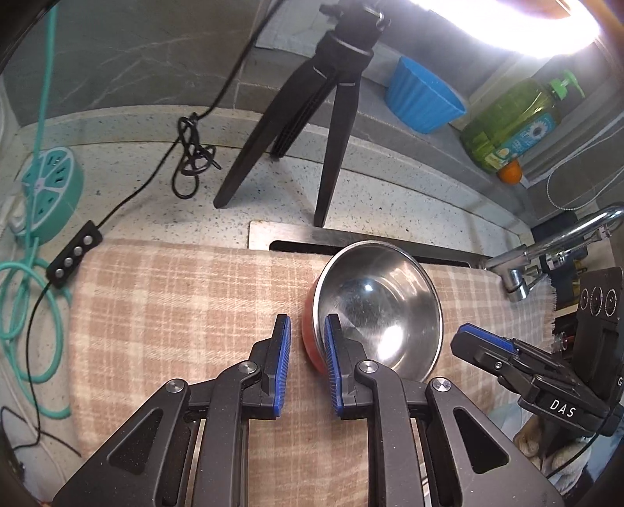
which is nearer, the steel bowl @ <380, 308> or the speckled table @ <137, 176>
Looks like the steel bowl.

what depth is the blue tub @ <421, 98> at
In cm, please.
21.1 centimetres or so.

Compute the depth of the black tripod @ <312, 109> in camera coordinates. In cm, please.
Depth: 16.6 centimetres.

How far does the checked cloth @ <163, 304> lie from the point of view of this shot in cm?
I'd estimate 15.0 centimetres.

The spot at pixel <375, 248> is how far from the camera in cm?
Maybe 16.8 centimetres.

How far is the spot at pixel <390, 208> from where the picture was taken in cm?
Depth: 31.3 centimetres.

what is distance of the spot at pixel <201, 148> to the camera
In cm, please.
I'd estimate 14.7 centimetres.

Please report the distance between the lens and the spot at pixel <184, 343>. In cm, please.
The depth is 14.7 centimetres.

